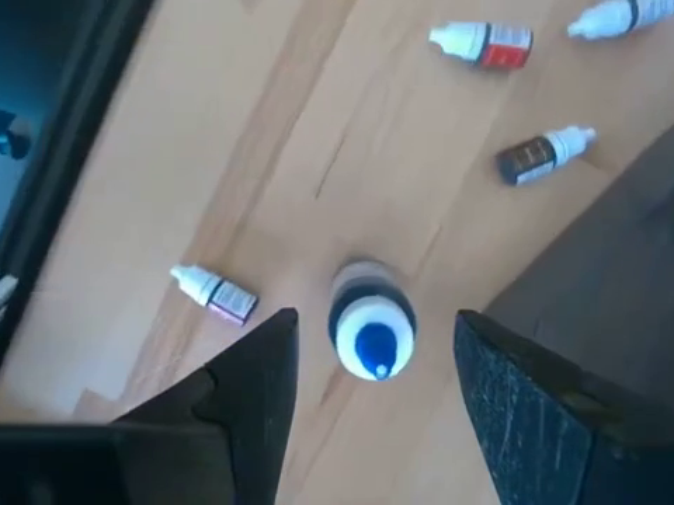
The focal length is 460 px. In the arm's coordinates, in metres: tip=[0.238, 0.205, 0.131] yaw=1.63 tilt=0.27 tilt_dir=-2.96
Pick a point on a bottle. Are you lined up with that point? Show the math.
Bottle: at (532, 159)
Going straight down, the gripper lands at: (360, 268)
Gap right in the picture ~ 0.084 m
Gap up in the picture ~ 0.054 m
Picture right, in the arm's axes = (cos(yaw), sin(yaw)) = (cos(1.63), sin(1.63)) = (-0.059, 0.998)
Picture up, in the arm's axes = (-sin(yaw), cos(yaw)) = (-0.998, -0.059)
Move = gap right * picture right + gap up * picture up = 0.084 * (-0.059, 0.998) + 0.054 * (-0.998, -0.059) = (-0.059, 0.081) m
New position = tip + move = (0.238, 0.205) + (-0.059, 0.081) = (0.179, 0.286) m
Distance to move = sqrt((-0.059)**2 + 0.081**2) = 0.100 m
Lined up (within 0.02 m)? 0.100 >= 0.02, so no
